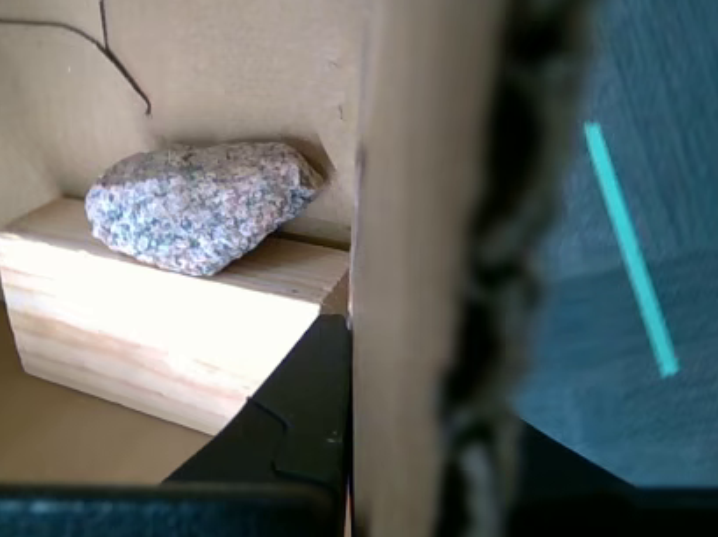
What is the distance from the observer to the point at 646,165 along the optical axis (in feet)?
0.659

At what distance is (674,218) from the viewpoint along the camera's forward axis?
20.3 cm

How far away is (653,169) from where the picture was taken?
201 mm

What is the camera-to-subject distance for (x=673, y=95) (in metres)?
0.194

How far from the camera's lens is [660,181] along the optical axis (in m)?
0.201

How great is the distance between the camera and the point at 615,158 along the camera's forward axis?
0.668 feet

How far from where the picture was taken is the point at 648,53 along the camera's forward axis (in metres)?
0.193

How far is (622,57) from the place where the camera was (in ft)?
0.643

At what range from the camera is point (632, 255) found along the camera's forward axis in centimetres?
21.0

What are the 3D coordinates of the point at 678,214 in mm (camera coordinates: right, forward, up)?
(91, 202, 16)
